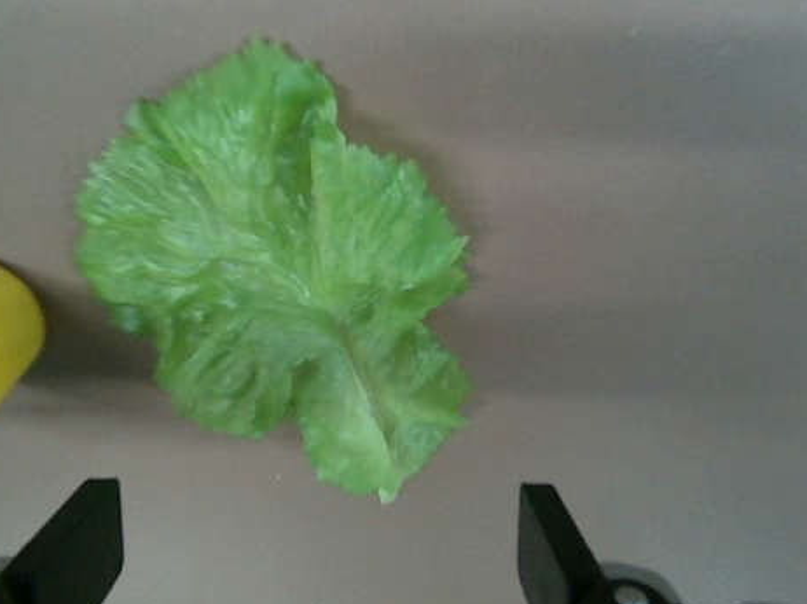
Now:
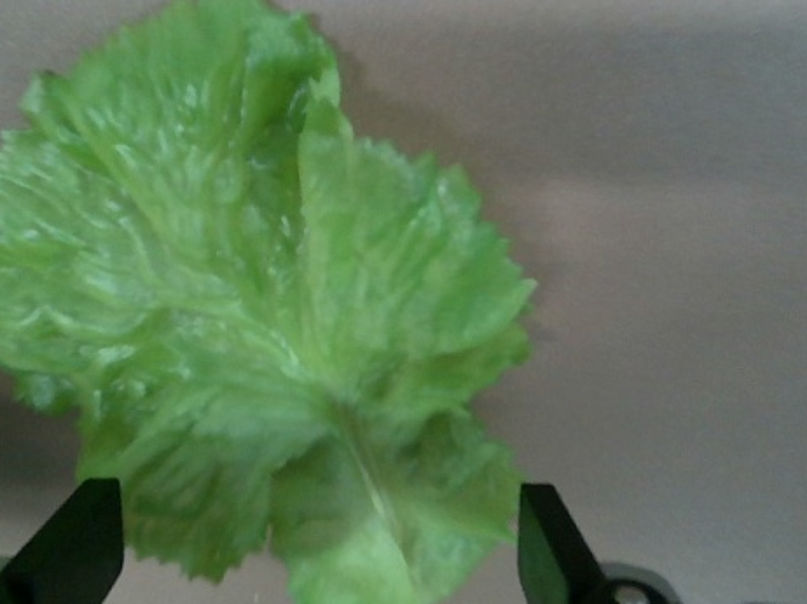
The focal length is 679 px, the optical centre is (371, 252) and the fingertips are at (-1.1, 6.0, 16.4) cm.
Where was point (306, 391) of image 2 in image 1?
[315, 314]
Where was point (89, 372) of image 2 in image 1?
[164, 304]
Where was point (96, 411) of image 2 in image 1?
[168, 332]
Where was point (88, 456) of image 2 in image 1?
[163, 364]
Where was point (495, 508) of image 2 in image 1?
[448, 400]
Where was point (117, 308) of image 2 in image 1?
[187, 257]
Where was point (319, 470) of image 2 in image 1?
[325, 369]
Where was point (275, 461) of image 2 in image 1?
[295, 360]
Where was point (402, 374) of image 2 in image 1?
[381, 304]
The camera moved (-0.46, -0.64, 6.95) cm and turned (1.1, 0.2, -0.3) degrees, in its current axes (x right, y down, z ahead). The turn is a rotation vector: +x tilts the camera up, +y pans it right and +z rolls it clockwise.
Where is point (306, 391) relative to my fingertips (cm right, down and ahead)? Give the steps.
Same point in image 1: (315, 314)
Lens distortion: small
With the camera's turn undone = (315, 314) rotated by (-1.1, -0.2, 0.3) degrees = (312, 327)
Parallax in y = 327 − 391 = -64 px
Pixels from centre = 327 − 252 = 75 px
Depth = (focal length × move down − pixels from centre × move ahead) / parallax = (679 × (-0.64) − 75 × 6.95) / (-64) = (-434.56 − 521.25) / (-64) = -955.81 / (-64) = 14.9 cm
Right of the camera = (x − centre x) × depth / focal length = (306 − 371) × 14.9 / 679 = -1.4 cm
Down from the camera = (y − centre y) × depth / focal length = (391 − 252) × 14.9 / 679 = 3.1 cm
Offset = (right, down, depth) − fingertips = (-1.4, 3.1, 14.9) − (-1.1, 6.0, 16.4) = (-0.3, -2.9, -1.5) cm
Is that point where the fingertips would close? no
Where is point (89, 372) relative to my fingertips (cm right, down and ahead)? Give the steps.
Same point in image 1: (164, 304)
Lens distortion: small
With the camera's turn undone = (164, 304) rotated by (-1.1, -0.2, 0.3) degrees = (161, 316)
Parallax in x = 161 − 89 = 72 px
Pixels from centre = 161 − 371 = -210 px
Depth = (focal length × move right − pixels from centre × move ahead) / parallax = (679 × (-0.46) − (-210) × 6.95) / 72 = (-312.34 − (-1459.5)) / 72 = 1147.16 / 72 = 15.9 cm
Right of the camera = (x − centre x) × depth / focal length = (89 − 371) × 15.9 / 679 = -6.6 cm
Down from the camera = (y − centre y) × depth / focal length = (372 − 252) × 15.9 / 679 = 2.8 cm
Offset = (right, down, depth) − fingertips = (-6.6, 2.8, 15.9) − (-1.1, 6.0, 16.4) = (-5.5, -3.2, -0.5) cm
Is that point where the fingertips would close? no
